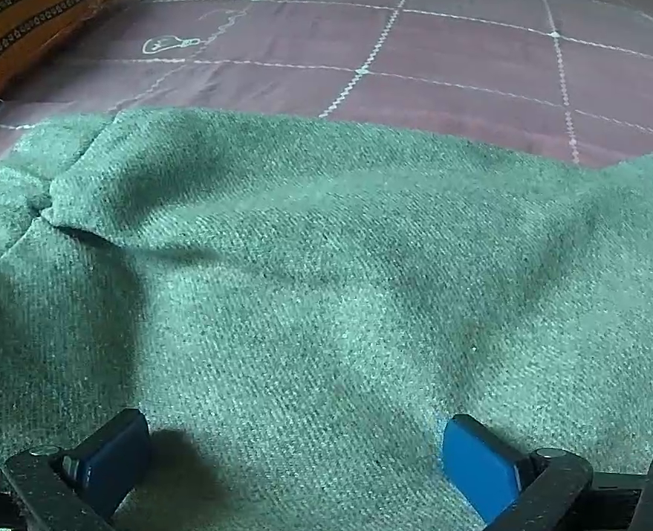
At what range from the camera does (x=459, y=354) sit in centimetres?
16.7

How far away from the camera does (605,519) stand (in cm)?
8.3

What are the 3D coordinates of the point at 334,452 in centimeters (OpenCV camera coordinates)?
(0.2, 4.9, 14.2)

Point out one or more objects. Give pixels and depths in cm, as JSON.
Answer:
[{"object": "pink bed sheet", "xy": [484, 31], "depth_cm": 46.2}]

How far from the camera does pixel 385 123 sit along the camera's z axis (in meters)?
0.319

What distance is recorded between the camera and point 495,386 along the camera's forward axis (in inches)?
6.34

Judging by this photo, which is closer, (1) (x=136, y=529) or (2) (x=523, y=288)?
(1) (x=136, y=529)

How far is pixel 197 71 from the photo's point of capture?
0.395 m

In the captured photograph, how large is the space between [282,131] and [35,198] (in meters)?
0.116

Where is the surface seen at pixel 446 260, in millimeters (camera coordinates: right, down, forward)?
(41, -2, 187)

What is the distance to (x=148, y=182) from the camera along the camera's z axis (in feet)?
0.644

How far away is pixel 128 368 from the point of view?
0.514ft

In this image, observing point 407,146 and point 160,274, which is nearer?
point 160,274

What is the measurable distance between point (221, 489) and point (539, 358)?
4.19 inches

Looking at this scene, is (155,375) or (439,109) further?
(439,109)

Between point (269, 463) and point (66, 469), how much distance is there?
0.056 meters

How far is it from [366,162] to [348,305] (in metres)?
0.094

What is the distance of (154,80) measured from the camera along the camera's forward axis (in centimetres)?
38.7
